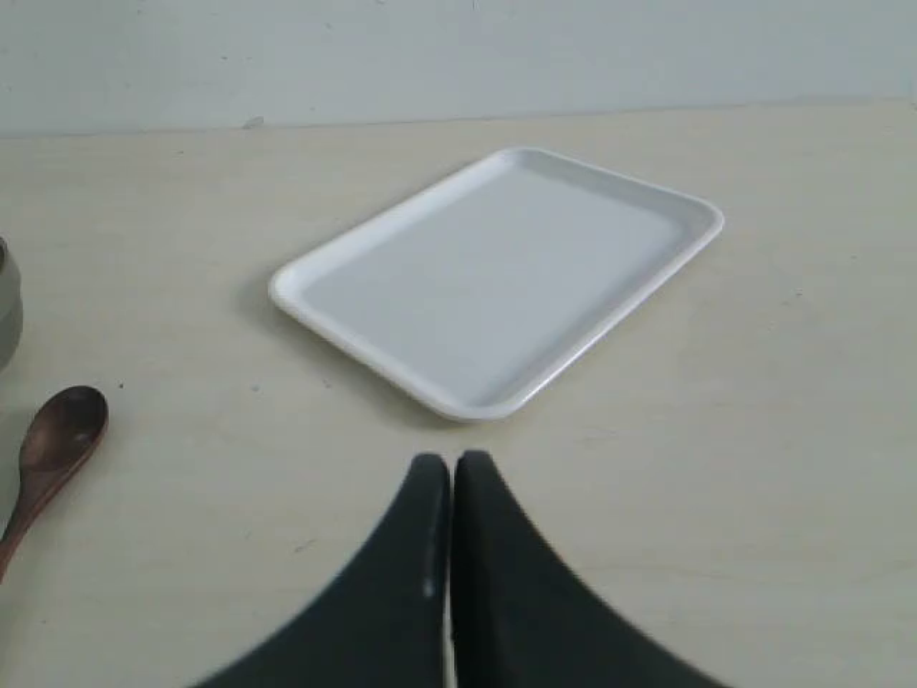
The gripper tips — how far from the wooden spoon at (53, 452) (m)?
0.292 meters
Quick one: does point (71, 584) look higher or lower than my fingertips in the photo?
lower
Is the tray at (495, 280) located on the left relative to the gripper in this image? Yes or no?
no
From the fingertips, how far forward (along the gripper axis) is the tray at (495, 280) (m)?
0.319 meters
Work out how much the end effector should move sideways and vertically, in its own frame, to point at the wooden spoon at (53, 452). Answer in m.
left: 0.188 meters, down: 0.108 meters
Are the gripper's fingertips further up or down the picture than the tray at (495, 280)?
down
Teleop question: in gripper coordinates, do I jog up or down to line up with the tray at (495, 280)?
down
